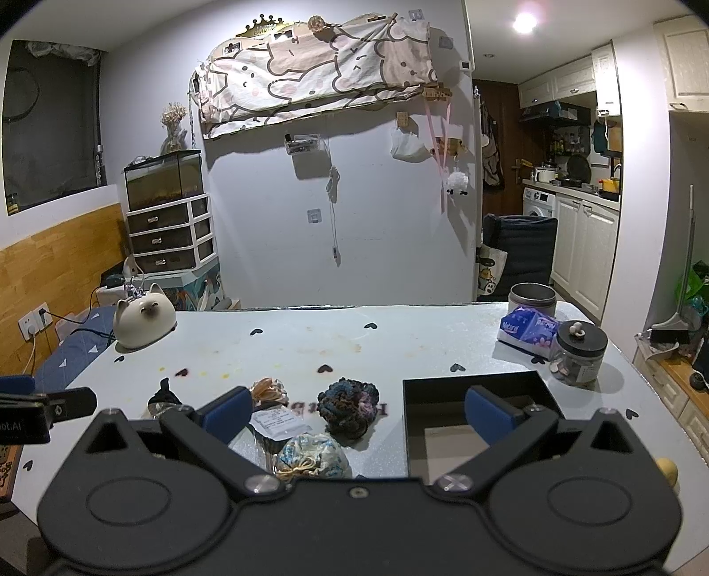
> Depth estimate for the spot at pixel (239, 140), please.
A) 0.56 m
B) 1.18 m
B
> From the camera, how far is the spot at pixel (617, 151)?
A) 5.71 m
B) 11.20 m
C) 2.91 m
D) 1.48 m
D
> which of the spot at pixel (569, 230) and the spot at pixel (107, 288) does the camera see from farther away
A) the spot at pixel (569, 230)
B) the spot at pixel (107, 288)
A
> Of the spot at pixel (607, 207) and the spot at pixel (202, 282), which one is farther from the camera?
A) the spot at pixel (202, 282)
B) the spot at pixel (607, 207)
B
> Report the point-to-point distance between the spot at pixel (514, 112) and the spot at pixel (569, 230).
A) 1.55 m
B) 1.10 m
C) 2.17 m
A
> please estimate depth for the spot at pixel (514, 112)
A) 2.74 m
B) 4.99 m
A
